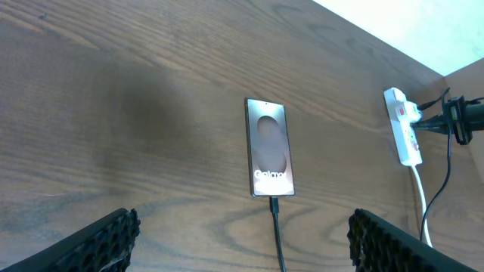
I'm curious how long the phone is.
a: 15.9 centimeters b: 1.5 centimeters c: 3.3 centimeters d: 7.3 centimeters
a: 15.9 centimeters
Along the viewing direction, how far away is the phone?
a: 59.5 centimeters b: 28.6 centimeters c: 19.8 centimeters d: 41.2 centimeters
d: 41.2 centimeters
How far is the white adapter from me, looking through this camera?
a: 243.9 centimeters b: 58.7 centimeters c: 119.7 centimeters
b: 58.7 centimeters
